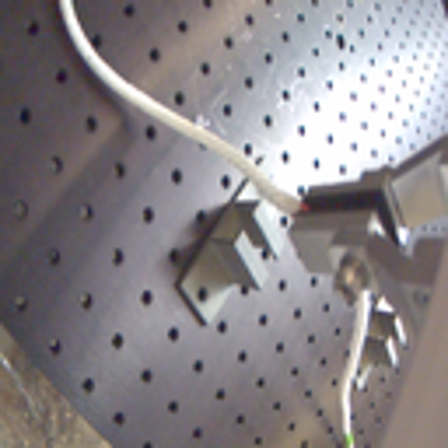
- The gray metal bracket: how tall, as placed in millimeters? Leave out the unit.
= 30
